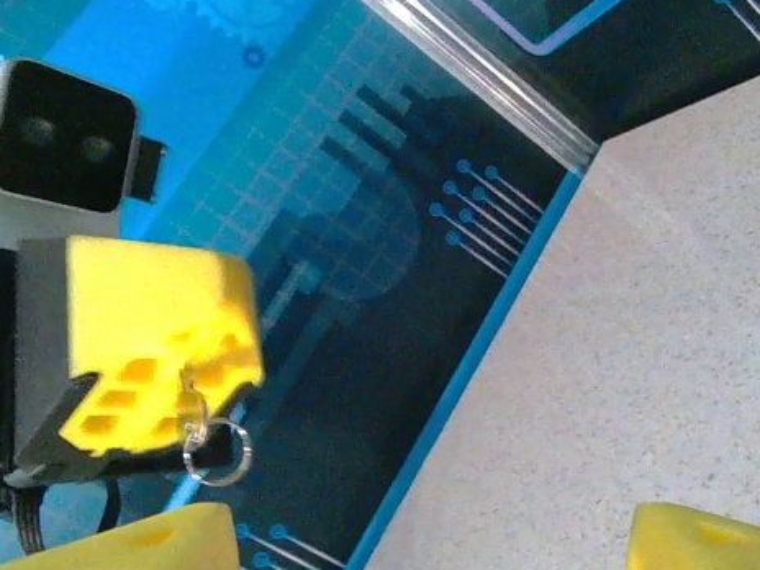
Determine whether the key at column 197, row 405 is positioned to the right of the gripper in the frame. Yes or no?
No.

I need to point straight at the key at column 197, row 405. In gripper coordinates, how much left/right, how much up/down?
Left: 2.3 inches, down: 1.0 inches.

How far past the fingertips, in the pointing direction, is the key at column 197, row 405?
2.6 inches.

